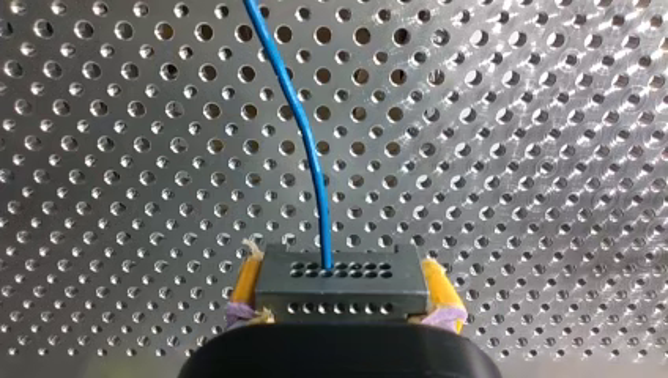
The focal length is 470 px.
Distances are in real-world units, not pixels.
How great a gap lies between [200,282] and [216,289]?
0.035 ft

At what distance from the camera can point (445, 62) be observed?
250 mm

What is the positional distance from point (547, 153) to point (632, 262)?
102mm

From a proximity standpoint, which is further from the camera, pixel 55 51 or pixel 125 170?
pixel 125 170

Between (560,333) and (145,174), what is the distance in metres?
0.29

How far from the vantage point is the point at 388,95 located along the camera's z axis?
25.7 centimetres

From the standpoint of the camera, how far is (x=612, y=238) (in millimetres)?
299

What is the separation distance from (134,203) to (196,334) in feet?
0.33

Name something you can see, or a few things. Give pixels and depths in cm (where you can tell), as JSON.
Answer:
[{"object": "blue cable", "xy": [309, 134]}, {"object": "grey connector", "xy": [341, 293], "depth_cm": 11.9}]

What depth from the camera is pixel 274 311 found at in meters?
0.12

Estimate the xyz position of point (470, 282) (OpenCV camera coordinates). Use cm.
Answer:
(8.8, 5.3, 31.0)

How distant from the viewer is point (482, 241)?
30.1 cm

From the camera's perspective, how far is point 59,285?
0.30m

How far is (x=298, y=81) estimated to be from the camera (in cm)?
25.2

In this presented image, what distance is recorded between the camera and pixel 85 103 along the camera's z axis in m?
0.26

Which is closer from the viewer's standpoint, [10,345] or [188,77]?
[188,77]

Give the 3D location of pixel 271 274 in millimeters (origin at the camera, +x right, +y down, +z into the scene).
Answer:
(-17, 19, 124)

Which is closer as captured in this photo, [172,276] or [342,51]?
[342,51]
